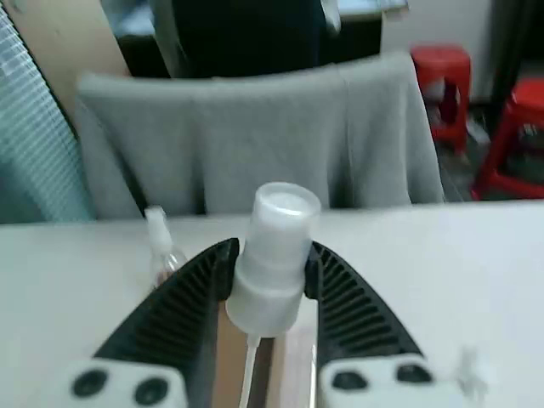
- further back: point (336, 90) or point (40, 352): point (336, 90)
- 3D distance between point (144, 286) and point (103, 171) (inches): 8
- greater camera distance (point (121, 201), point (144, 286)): point (121, 201)
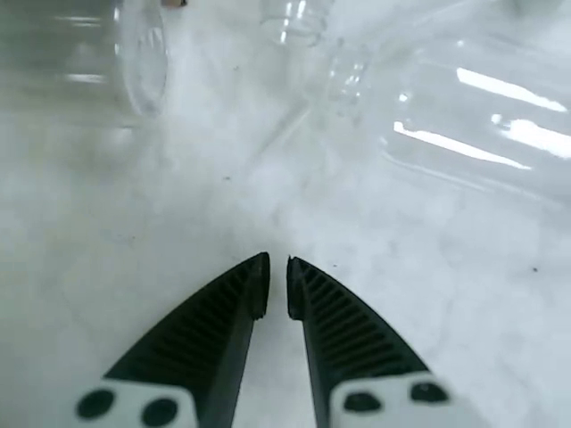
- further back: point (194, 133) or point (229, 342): point (194, 133)
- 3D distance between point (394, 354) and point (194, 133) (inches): 4
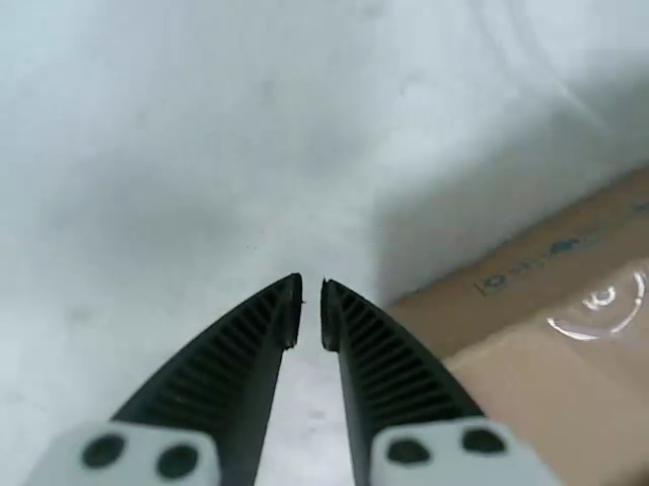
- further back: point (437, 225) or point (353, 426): point (437, 225)
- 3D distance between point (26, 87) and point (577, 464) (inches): 11
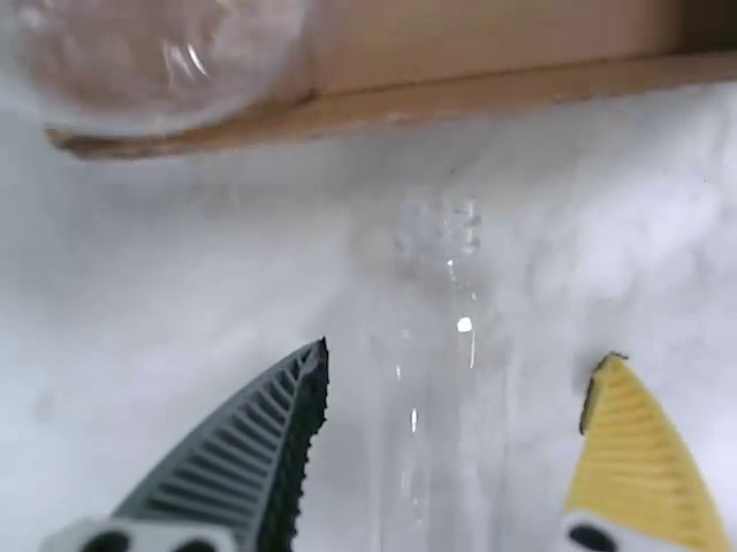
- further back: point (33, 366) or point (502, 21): point (33, 366)
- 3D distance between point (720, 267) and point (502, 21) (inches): 4
